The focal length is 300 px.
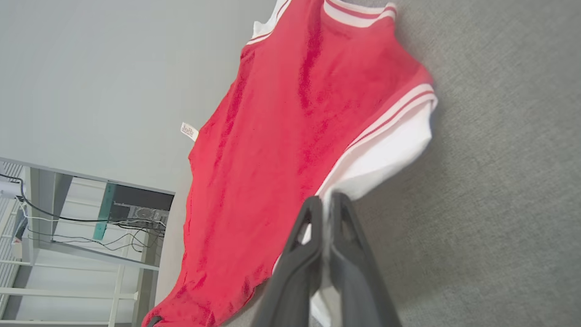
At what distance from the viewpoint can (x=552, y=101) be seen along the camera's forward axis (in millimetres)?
113

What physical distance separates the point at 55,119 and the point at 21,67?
0.153m

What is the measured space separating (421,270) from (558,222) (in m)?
0.067

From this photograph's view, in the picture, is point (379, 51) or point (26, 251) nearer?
point (379, 51)

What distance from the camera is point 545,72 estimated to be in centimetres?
11.7

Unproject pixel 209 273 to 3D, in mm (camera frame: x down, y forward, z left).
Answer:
(137, 380, 100)

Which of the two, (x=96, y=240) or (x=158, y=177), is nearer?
(x=158, y=177)

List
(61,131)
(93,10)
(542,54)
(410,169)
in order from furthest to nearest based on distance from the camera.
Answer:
1. (61,131)
2. (93,10)
3. (410,169)
4. (542,54)

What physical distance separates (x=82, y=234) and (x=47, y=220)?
229mm

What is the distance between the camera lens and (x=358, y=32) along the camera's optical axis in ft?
0.737

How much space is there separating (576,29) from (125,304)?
2515 mm

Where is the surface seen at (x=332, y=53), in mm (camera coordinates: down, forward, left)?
(-89, 247, -34)

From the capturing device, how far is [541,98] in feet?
0.383

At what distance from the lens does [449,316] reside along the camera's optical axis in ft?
0.441

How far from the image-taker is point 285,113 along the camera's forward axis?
0.901ft

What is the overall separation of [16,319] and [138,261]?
0.876 m

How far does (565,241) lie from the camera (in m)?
0.103

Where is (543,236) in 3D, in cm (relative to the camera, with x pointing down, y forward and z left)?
(3.0, 10.9, -10.2)

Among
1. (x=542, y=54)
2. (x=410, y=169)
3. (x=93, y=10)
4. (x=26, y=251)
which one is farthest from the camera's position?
(x=26, y=251)

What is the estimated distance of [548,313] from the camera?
0.102 metres

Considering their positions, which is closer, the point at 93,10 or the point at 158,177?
the point at 93,10

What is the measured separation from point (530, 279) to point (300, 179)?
6.11 inches

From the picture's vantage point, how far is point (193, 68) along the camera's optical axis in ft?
2.808
